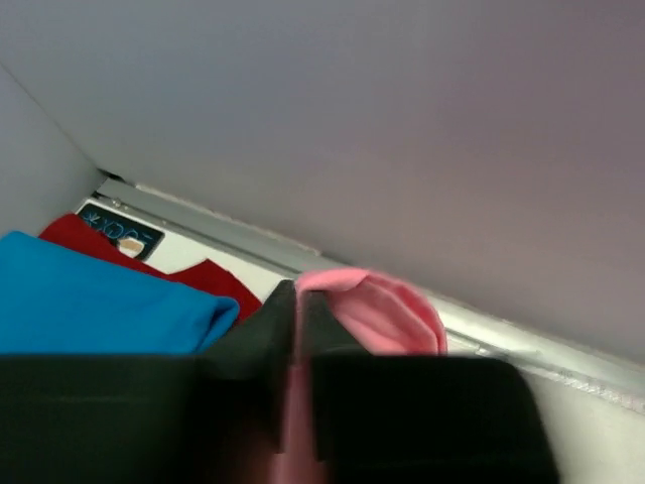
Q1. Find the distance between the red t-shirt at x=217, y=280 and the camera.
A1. The depth is 315 mm.

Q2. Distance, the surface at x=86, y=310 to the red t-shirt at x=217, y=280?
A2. ~93 mm

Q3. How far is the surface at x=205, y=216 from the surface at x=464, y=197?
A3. Just about 266 mm.

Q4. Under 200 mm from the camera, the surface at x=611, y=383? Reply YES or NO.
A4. NO

